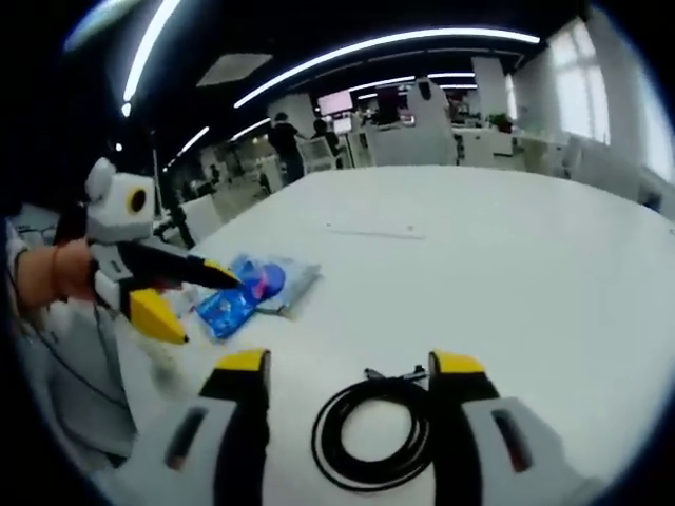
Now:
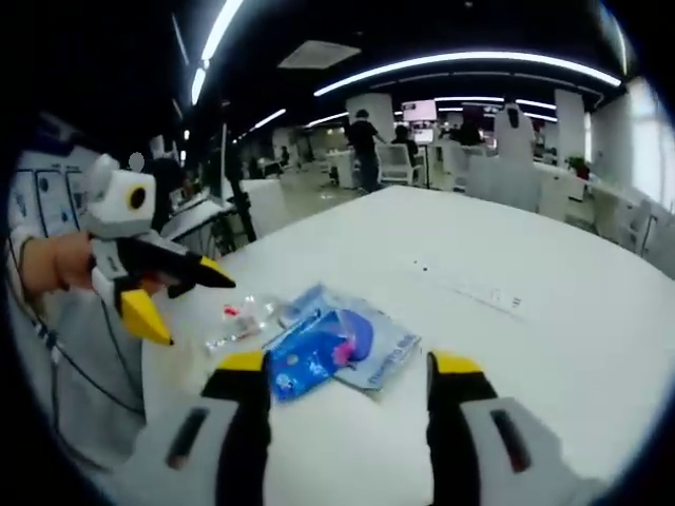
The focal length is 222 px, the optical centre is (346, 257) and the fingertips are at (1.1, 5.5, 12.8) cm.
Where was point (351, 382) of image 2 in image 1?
[268, 308]
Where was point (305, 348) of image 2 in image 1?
[233, 294]
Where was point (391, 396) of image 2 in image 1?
[302, 313]
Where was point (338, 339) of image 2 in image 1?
[255, 281]
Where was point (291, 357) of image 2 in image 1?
[224, 304]
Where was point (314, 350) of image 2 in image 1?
[241, 295]
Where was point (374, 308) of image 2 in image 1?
[286, 258]
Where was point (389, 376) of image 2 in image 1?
[297, 298]
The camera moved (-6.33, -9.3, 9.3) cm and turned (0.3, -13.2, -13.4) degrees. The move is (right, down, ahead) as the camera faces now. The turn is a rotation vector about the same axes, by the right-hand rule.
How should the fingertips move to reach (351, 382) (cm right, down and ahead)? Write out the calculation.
In image 1: (268, 308)
Lens distortion: too large to triangulate
Estimated depth ≈ 24.0 cm
Right of the camera ≈ 0.6 cm
Down from the camera ≈ 15.2 cm
Offset = (right, down, depth) − fingertips = (0.6, 15.2, 24.0) − (1.1, 5.5, 12.8) = (-0.5, 9.7, 11.2) cm
If I closed now, would that point be between the fingertips? no
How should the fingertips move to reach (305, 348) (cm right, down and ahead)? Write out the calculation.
In image 1: (233, 294)
Lens distortion: too large to triangulate
Estimated depth ≈ 27.1 cm
Right of the camera ≈ -5.5 cm
Down from the camera ≈ 12.0 cm
Offset = (right, down, depth) − fingertips = (-5.5, 12.0, 27.1) − (1.1, 5.5, 12.8) = (-6.6, 6.5, 14.3) cm
If I closed now, would that point be between the fingertips? no
